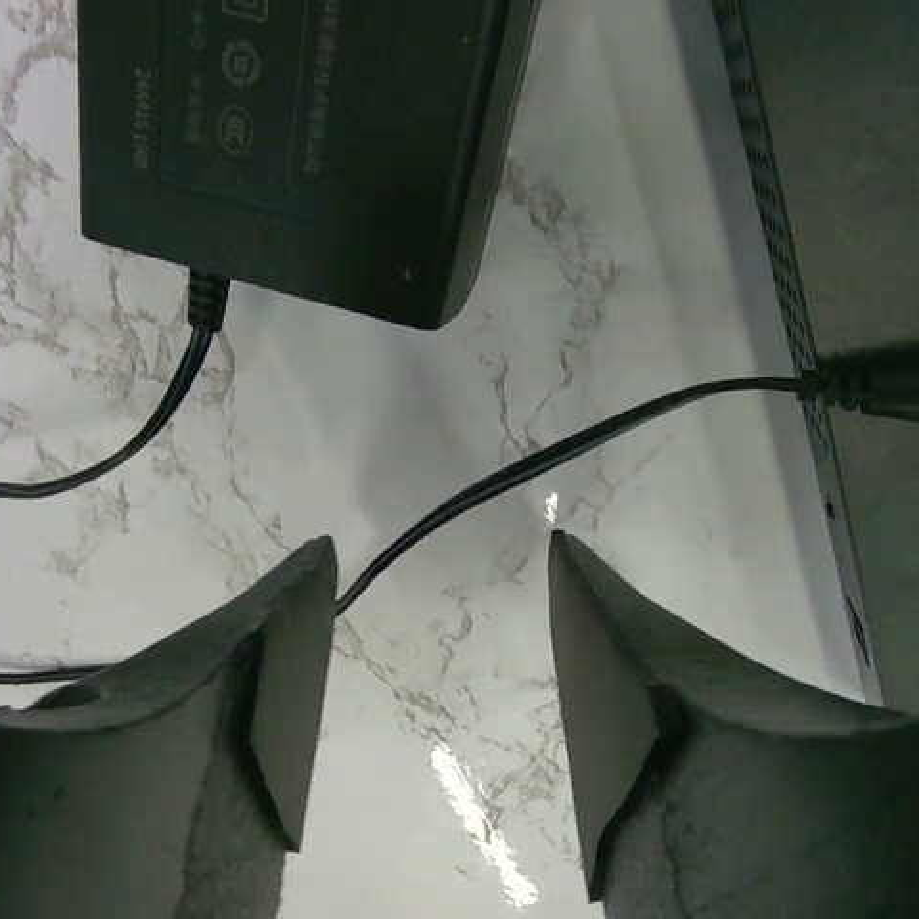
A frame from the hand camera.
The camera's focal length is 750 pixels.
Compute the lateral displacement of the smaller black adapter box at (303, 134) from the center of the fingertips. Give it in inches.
0.7 to the left

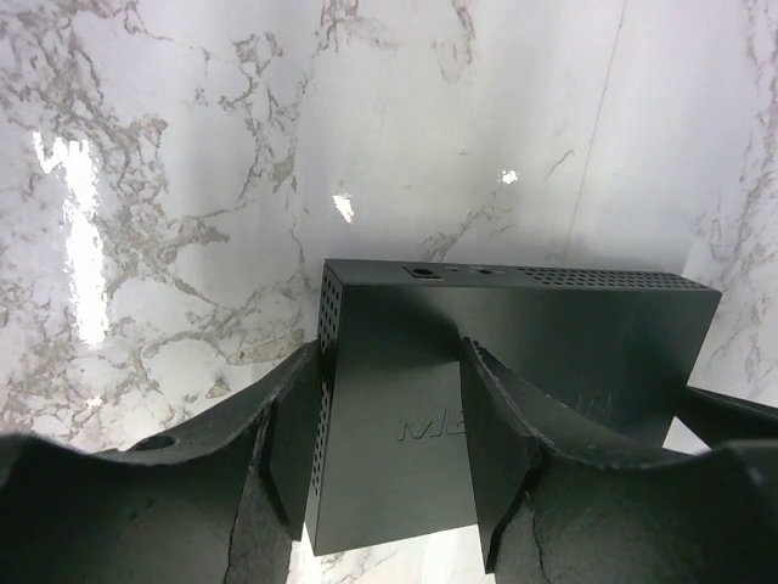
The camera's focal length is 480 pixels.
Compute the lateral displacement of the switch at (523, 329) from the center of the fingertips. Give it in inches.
1.7 to the right

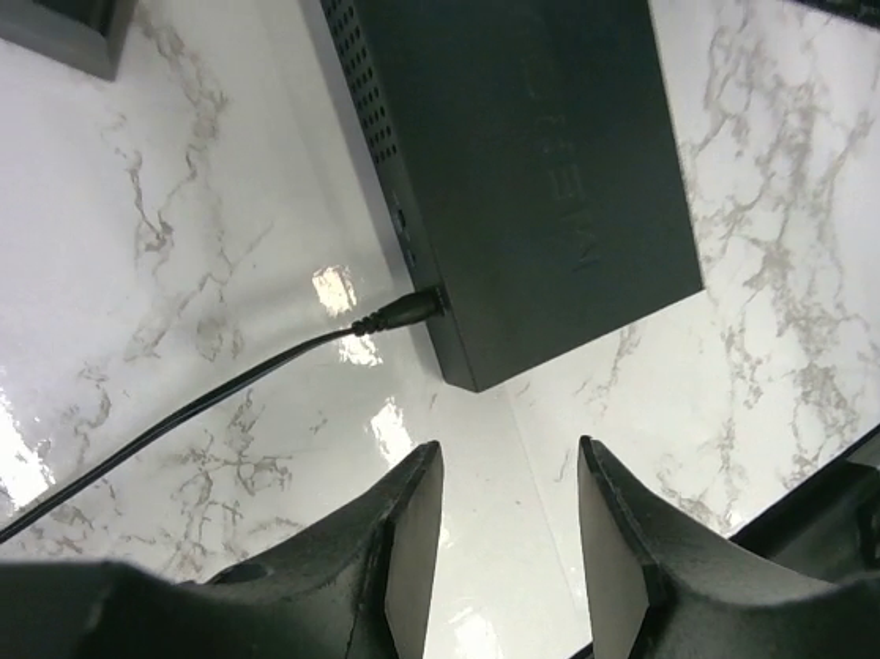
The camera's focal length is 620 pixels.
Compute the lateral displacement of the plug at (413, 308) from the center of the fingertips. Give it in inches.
1.1 to the left

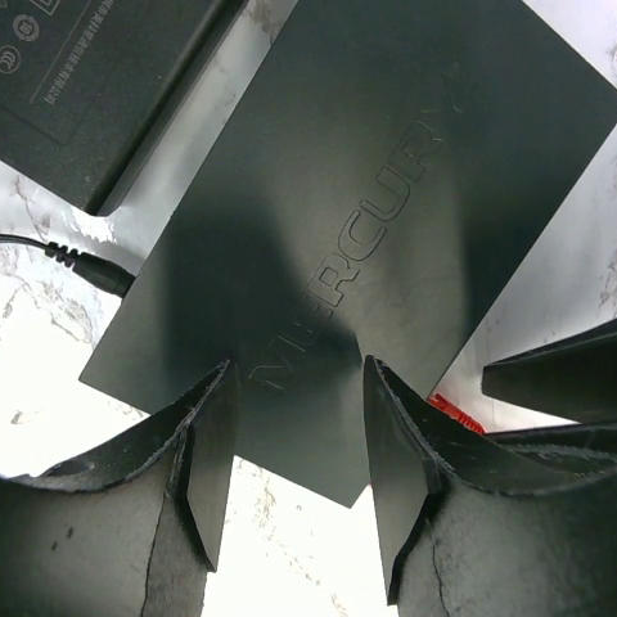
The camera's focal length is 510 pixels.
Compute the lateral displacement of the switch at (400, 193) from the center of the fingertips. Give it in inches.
1.2 to the right

